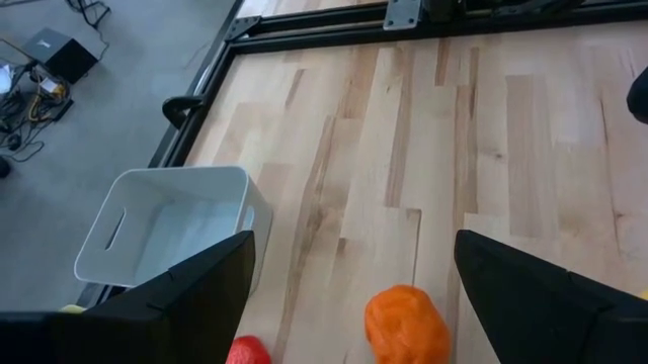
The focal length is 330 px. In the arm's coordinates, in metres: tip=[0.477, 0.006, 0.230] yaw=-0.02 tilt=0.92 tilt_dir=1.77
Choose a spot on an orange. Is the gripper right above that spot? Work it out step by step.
Orange: pixel (407, 322)
Where the gripper would land: (403, 321)
Error right in the picture ≈ 0.003 m
Error up in the picture ≈ -0.001 m
Picture right, in the arm's axes = (cos(yaw), sin(yaw)) = (cos(-0.02), sin(-0.02)) = (1.000, -0.020)
Picture up, in the arm's axes = (-sin(yaw), cos(yaw)) = (0.020, 1.000)
Move = error right × picture right + error up × picture up = 0.003 × (1.000, -0.020) + (-0.001) × (0.020, 1.000) = (0.003, -0.001) m
Goal = tip + move = (0.477, 0.006) + (0.003, -0.001) = (0.480, 0.005) m
Length of the move = √(0.003² + (-0.001)²) = 0.003 m
Lined up (within 0.02 m)? 0.003 < 0.02, so yes
